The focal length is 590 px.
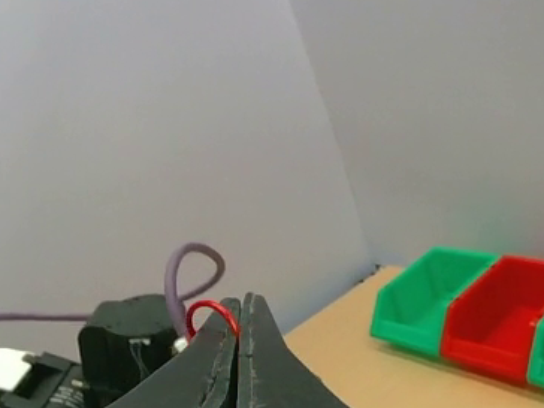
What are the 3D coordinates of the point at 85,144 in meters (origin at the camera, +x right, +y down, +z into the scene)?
(-0.262, -0.084, 0.833)

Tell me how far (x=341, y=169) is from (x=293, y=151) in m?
0.113

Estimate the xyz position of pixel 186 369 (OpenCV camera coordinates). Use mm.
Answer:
(-14, 27, 95)

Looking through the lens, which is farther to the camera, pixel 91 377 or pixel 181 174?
pixel 181 174

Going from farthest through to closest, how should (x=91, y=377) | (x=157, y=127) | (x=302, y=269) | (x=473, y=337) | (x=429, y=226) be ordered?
(x=302, y=269)
(x=429, y=226)
(x=157, y=127)
(x=473, y=337)
(x=91, y=377)

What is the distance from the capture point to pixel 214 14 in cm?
92.8

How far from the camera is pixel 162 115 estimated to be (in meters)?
0.893

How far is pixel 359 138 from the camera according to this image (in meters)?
1.020

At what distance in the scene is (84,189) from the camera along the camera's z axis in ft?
2.743

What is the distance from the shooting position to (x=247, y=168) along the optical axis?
3.216 ft

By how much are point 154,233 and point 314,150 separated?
0.328 m

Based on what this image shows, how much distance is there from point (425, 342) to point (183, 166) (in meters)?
0.440

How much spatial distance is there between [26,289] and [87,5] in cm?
40.0

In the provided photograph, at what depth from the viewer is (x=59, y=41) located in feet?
2.634

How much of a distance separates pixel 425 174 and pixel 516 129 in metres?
0.190

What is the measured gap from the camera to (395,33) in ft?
2.800

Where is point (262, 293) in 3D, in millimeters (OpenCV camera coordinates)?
(-17, 155, 1014)

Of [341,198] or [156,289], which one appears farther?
[341,198]

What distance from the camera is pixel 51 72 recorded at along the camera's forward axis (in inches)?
31.48

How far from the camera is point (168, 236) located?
91.1 centimetres

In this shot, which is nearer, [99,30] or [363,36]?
[99,30]

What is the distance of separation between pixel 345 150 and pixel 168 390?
998mm

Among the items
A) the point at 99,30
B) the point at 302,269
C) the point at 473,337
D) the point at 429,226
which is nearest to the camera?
the point at 473,337
